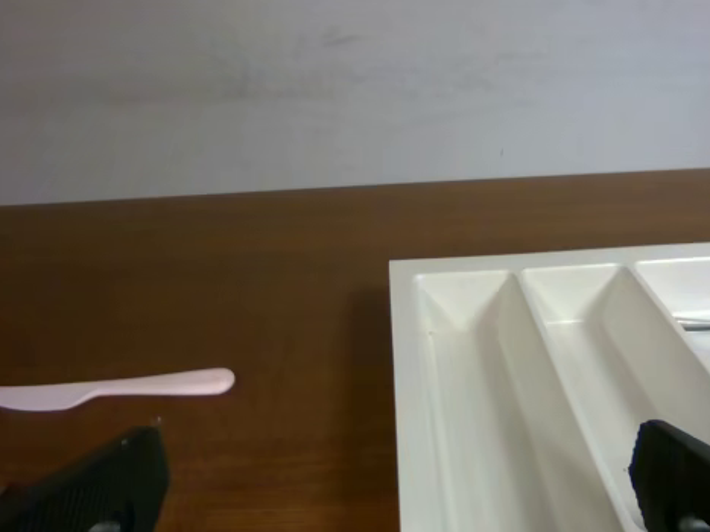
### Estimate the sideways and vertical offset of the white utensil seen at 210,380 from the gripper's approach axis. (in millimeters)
left by 134 millimeters, down by 144 millimeters

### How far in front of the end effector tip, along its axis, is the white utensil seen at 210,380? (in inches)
about 8.0 inches

